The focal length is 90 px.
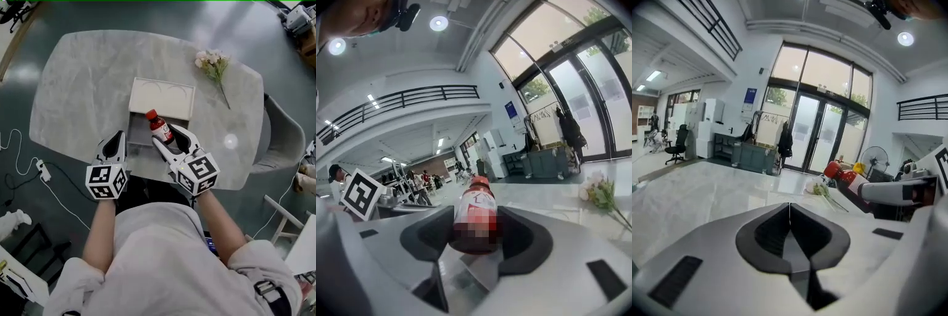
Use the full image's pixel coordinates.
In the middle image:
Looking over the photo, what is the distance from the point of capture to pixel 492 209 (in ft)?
0.262

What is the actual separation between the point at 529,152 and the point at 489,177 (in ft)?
6.299

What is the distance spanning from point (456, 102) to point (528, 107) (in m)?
2.102

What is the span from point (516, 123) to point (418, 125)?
2.705m

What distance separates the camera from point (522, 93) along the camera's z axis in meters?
2.240

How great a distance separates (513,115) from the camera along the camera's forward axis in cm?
246.4

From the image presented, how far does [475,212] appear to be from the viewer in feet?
0.250

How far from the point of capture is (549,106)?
1.609 meters

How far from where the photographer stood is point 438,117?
231.8 centimetres

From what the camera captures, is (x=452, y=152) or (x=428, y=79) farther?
(x=452, y=152)

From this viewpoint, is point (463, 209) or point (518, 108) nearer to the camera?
point (463, 209)

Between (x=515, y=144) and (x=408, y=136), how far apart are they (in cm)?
360.9

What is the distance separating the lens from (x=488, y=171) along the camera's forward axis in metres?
3.710

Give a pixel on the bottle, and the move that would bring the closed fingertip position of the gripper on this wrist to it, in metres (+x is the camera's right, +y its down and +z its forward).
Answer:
[475,210], offset (0.006, -0.008, -0.028)

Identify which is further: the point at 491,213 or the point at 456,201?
the point at 456,201

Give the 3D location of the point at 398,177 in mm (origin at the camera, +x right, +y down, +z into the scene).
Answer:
(-1730, 433, 1771)

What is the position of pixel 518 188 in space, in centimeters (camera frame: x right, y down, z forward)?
(28.8, 19.9, 55.6)

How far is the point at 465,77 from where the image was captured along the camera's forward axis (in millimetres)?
3193
